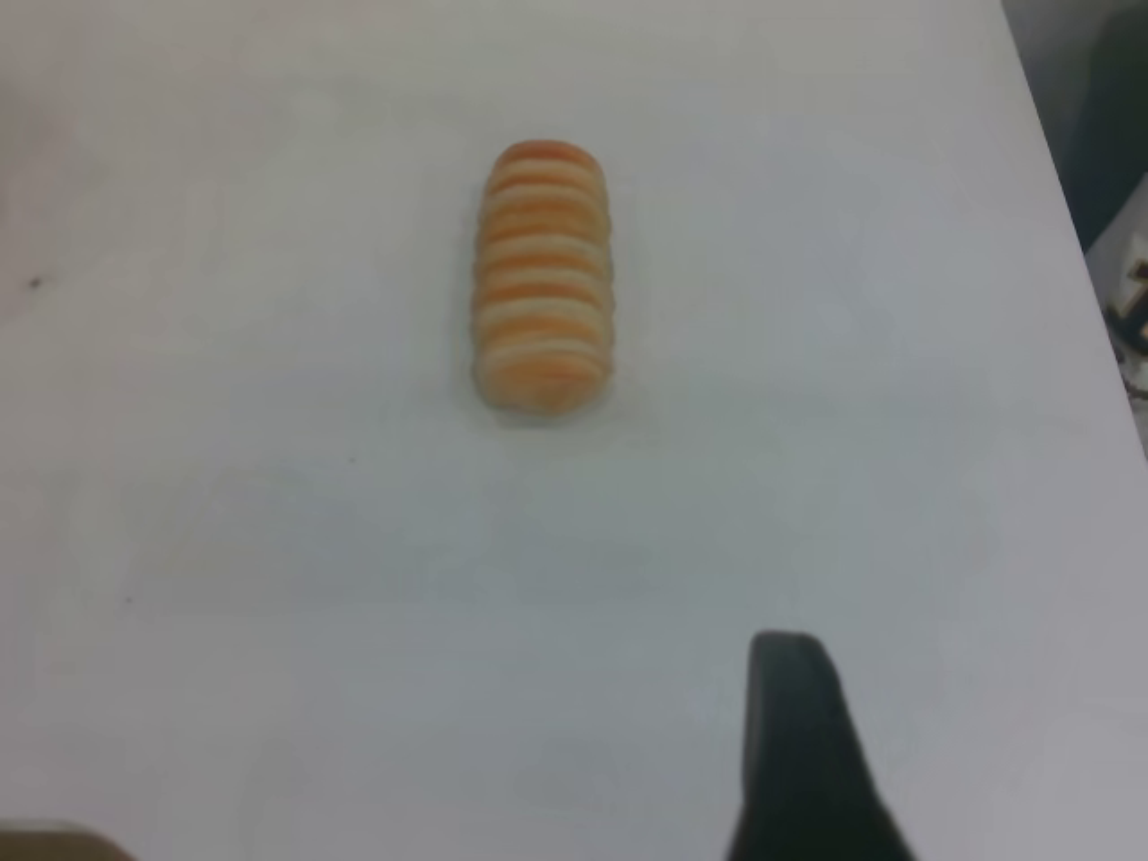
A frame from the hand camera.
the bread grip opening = 2.4 inches.
